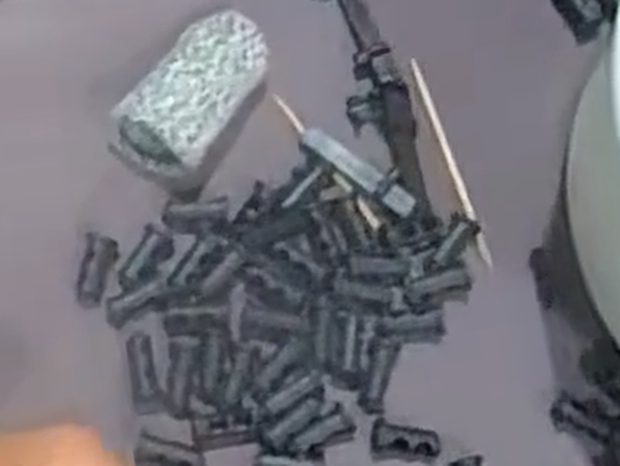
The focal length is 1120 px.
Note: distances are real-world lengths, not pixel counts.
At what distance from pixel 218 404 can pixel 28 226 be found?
0.219 feet

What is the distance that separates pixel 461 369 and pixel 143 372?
0.08 meters

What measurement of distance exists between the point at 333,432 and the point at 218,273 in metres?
0.05

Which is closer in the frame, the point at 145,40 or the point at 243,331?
the point at 243,331

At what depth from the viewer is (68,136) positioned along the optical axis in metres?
0.29

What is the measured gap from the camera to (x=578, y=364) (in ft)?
0.95

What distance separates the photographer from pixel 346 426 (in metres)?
0.28

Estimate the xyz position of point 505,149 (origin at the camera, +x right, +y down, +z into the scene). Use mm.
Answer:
(52, -22, 303)

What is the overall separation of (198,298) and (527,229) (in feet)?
0.29

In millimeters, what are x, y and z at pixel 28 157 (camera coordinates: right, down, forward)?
(-74, -20, 291)

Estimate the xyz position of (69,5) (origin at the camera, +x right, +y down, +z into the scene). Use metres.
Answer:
(-0.067, -0.063, 0.307)

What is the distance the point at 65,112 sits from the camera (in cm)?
29.6

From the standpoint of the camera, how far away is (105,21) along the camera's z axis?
12.07 inches

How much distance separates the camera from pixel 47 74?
0.30 metres

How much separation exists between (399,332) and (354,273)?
0.062 ft

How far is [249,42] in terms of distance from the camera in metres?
0.29

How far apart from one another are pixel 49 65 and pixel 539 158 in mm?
135

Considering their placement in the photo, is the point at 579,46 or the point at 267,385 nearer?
the point at 267,385

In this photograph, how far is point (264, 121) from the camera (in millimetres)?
299

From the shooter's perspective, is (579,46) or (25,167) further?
(579,46)

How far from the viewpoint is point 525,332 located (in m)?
0.29
